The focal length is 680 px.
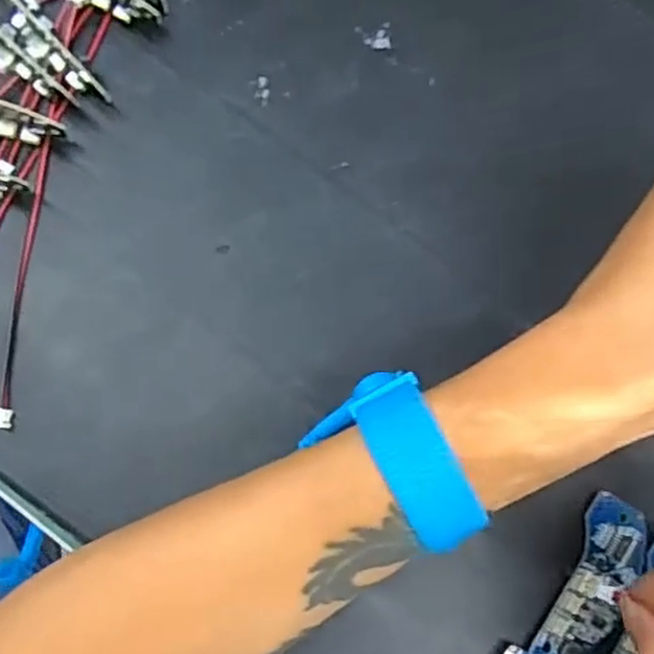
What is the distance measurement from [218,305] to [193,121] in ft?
0.245

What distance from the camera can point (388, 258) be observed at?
0.268m

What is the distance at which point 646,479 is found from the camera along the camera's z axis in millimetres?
265

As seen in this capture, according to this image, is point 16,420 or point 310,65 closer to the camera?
point 16,420

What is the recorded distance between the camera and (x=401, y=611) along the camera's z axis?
0.818ft

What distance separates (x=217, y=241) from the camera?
26.7 cm

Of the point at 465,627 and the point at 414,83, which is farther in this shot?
the point at 414,83

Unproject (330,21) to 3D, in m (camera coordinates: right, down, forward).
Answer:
(0.000, -0.121, 0.288)

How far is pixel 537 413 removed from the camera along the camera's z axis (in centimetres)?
17.3

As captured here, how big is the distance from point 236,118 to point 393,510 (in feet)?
0.558

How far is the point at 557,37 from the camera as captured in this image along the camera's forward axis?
29.6 centimetres

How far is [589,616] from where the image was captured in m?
0.247

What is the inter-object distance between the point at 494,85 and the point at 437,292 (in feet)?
0.293

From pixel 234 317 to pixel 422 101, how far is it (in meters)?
0.114

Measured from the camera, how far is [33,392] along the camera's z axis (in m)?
0.246

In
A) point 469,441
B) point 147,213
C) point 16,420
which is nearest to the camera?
point 469,441

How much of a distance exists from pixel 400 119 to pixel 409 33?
3.6cm

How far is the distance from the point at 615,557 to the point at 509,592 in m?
0.040

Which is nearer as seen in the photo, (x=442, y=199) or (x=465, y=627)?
(x=465, y=627)

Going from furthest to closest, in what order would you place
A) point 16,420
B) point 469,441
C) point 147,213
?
point 147,213 > point 16,420 > point 469,441

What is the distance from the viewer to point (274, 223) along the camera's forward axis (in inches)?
10.66

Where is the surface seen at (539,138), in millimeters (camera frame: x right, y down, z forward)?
(81, -72, 284)

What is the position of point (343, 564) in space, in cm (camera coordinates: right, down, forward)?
(0.4, 6.6, 18.6)
